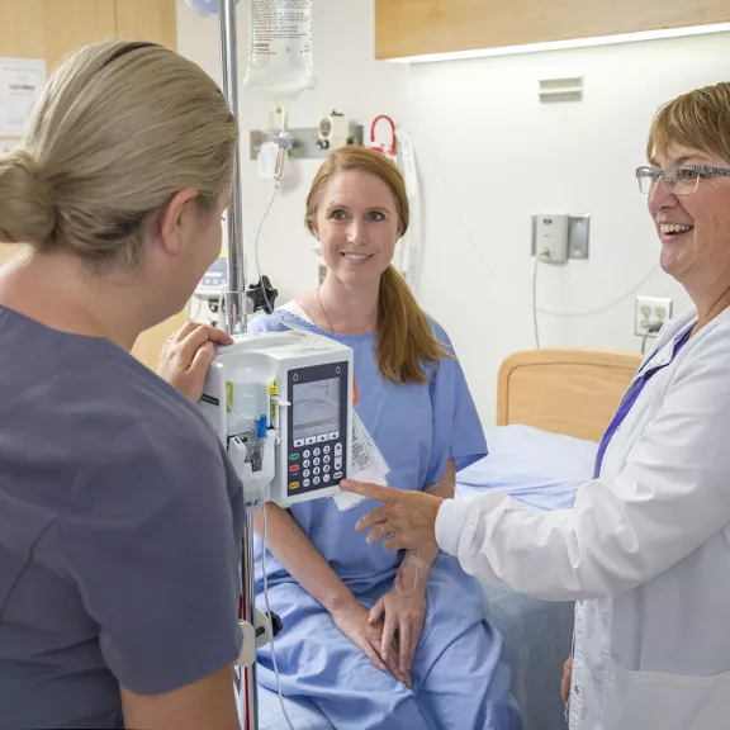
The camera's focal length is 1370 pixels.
How much distance lies between the light blue hospital gown at 371,573 and the infusion pump at 285,412, point to point in feet? Number only. -> 2.6
How much distance lies between the point at 451,389 and the patient in hospital gown at 418,456, point to point in feet? Number only. -> 0.6
How much distance lies between the point at 698,197 and the point at 237,417, point to point in feet? Number only. -> 2.9
